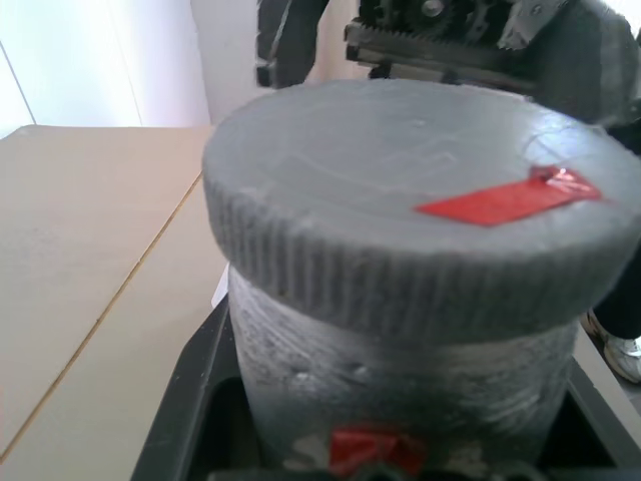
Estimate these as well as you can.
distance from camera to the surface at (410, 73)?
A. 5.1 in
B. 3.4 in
A
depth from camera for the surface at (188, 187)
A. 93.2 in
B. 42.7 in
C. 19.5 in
C
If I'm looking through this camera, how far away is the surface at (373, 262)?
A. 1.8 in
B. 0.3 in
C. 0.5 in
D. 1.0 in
A
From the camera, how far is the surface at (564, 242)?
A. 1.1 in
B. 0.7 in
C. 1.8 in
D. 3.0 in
C
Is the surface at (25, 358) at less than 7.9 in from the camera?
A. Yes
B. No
B
